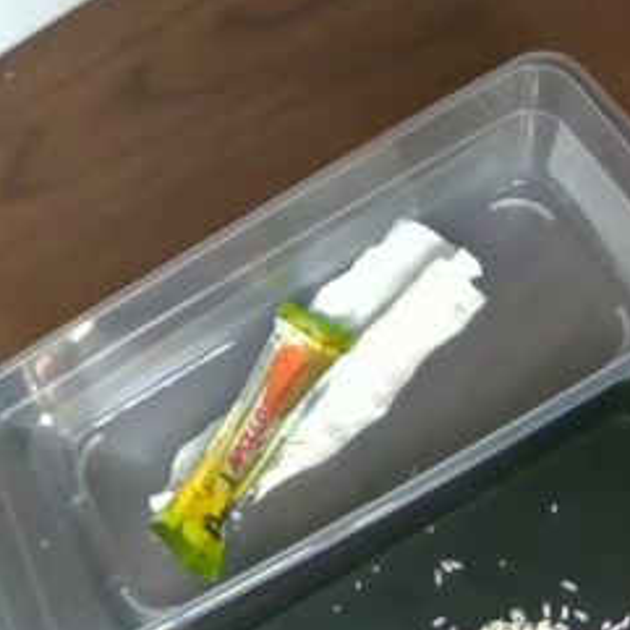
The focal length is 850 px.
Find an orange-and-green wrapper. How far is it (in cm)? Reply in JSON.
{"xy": [307, 346], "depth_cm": 42.3}
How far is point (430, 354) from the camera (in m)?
0.423
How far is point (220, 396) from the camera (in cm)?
44.6
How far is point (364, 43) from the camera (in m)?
0.492
